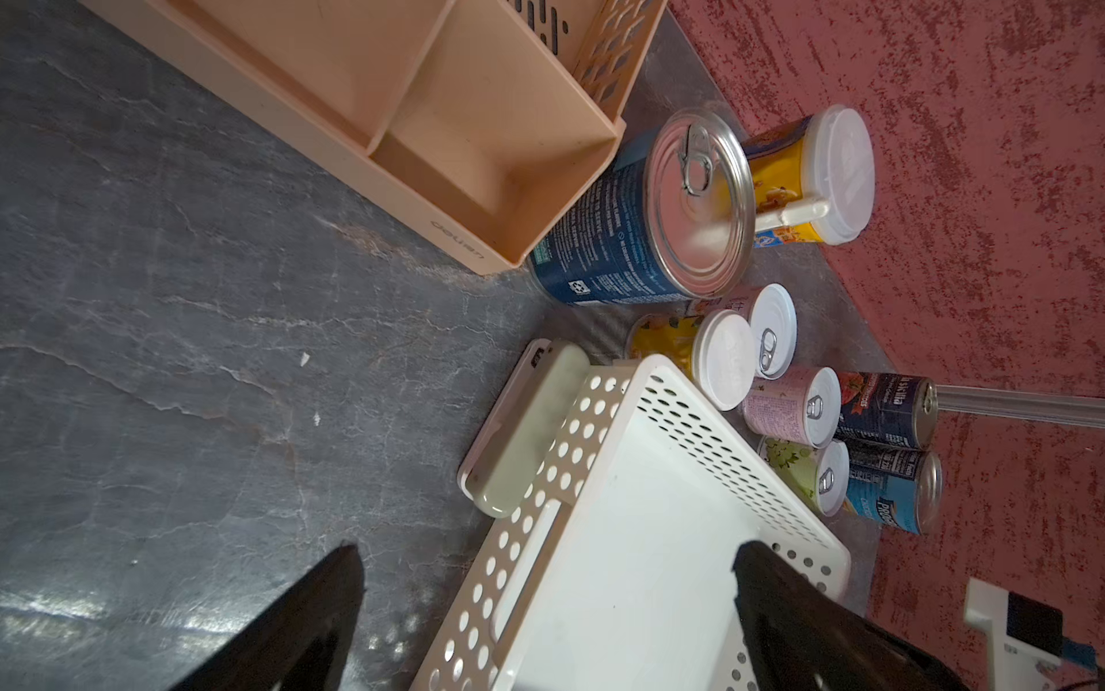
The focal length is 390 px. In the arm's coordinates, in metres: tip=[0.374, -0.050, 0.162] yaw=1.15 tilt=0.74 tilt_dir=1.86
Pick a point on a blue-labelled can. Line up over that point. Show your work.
Blue-labelled can: at (654, 238)
Where the gripper would land: (398, 434)
Gap right in the picture ≈ 0.083 m
Gap up in the picture ≈ 0.092 m
Picture right, in the arm's axes = (cos(yaw), sin(yaw)) = (cos(1.15), sin(1.15)) = (0.408, 0.913)
Picture up, in the arm's axes = (-sin(yaw), cos(yaw)) = (-0.913, 0.408)
Move = gap right × picture right + gap up × picture up = 0.083 × (0.408, 0.913) + 0.092 × (-0.913, 0.408) = (-0.050, 0.113) m
Goal = tip + move = (0.374, -0.050) + (-0.050, 0.113) = (0.324, 0.063) m
Length of the move = √((-0.050)² + 0.113²) = 0.124 m
Lined up before moving (within 0.02 m)? 0.124 ≥ 0.02, so no
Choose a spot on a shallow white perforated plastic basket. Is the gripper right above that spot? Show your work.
Shallow white perforated plastic basket: at (596, 596)
Where the gripper would land: (398, 434)
Gap right in the picture ≈ 0.146 m
Gap up in the picture ≈ -0.137 m
Picture right, in the arm's axes = (cos(yaw), sin(yaw)) = (cos(1.15), sin(1.15)) = (0.408, 0.913)
Picture up, in the arm's axes = (-sin(yaw), cos(yaw)) = (-0.913, 0.408)
Move = gap right × picture right + gap up × picture up = 0.146 × (0.408, 0.913) + (-0.137) × (-0.913, 0.408) = (0.185, 0.077) m
Goal = tip + move = (0.374, -0.050) + (0.185, 0.077) = (0.559, 0.027) m
Length of the move = √(0.185² + 0.077²) = 0.200 m
Lined up (within 0.02 m)? 0.200 ≥ 0.02, so no
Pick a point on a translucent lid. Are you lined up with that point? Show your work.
Translucent lid: at (838, 156)
Where the gripper would land: (398, 434)
Gap right in the picture ≈ 0.181 m
Gap up in the picture ≈ 0.137 m
Picture right, in the arm's axes = (cos(yaw), sin(yaw)) = (cos(1.15), sin(1.15)) = (0.408, 0.913)
Picture up, in the arm's axes = (-sin(yaw), cos(yaw)) = (-0.913, 0.408)
Move = gap right × picture right + gap up × picture up = 0.181 × (0.408, 0.913) + 0.137 × (-0.913, 0.408) = (-0.051, 0.221) m
Goal = tip + move = (0.374, -0.050) + (-0.051, 0.221) = (0.323, 0.171) m
Length of the move = √((-0.051)² + 0.221²) = 0.227 m
Lined up (within 0.02 m)? 0.227 ≥ 0.02, so no
